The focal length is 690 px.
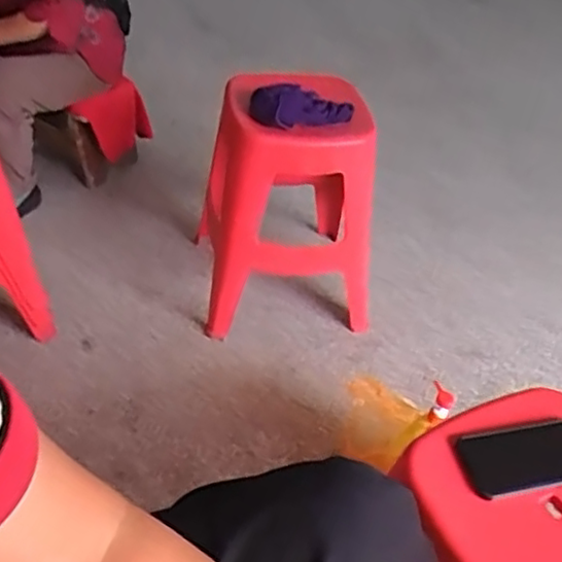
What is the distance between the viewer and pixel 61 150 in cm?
189.2

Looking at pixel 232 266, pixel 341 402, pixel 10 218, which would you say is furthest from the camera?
pixel 232 266

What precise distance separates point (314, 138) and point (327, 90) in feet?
0.727

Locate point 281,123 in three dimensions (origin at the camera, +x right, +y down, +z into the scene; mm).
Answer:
(1, -305, 1336)

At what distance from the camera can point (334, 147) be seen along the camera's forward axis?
1.283 metres

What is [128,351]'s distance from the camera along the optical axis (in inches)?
58.56

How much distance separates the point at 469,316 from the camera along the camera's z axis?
1.634 m

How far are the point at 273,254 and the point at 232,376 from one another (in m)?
0.275

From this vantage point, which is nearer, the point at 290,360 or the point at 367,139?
the point at 367,139

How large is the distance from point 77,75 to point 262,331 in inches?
29.64

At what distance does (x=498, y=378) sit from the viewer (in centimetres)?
150.1

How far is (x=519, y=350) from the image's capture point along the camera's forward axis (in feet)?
5.124

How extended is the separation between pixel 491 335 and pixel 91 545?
137.7 centimetres

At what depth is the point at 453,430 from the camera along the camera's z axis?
0.792 metres

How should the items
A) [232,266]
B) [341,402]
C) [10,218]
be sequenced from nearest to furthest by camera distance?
[10,218], [341,402], [232,266]

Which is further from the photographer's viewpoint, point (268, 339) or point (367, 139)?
point (268, 339)

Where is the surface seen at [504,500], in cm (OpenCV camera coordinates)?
(24.3, 23.8, 73.9)

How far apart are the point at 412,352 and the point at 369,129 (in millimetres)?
512

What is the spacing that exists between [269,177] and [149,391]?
0.500 metres

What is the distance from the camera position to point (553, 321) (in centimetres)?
160.1

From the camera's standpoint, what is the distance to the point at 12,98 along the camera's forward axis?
1.504 meters

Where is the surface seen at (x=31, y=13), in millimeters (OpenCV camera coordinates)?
(-552, -590, 1538)

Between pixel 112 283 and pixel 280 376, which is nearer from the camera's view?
pixel 280 376
